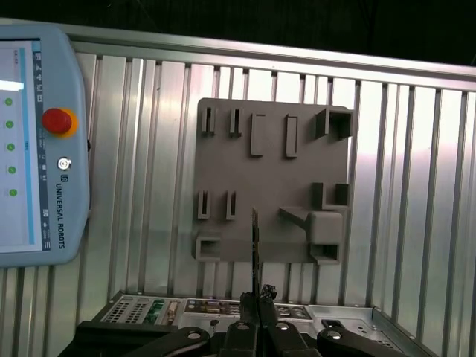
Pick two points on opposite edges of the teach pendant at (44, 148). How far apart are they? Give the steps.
Real span ≈ 29.2 cm
Edges: (44, 24), (44, 265)
Apparent span = 265 - 24 = 241 px
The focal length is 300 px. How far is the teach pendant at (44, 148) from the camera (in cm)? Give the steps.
Depth = focal length × real span / apparent span = 300 × 29.2 / 241 = 36.3 cm
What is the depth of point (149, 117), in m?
0.392
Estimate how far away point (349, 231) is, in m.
0.409
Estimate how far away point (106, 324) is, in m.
0.267
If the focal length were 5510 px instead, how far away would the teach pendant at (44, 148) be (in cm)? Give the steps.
Depth = focal length × real span / apparent span = 5510 × 29.2 / 241 = 667.6 cm
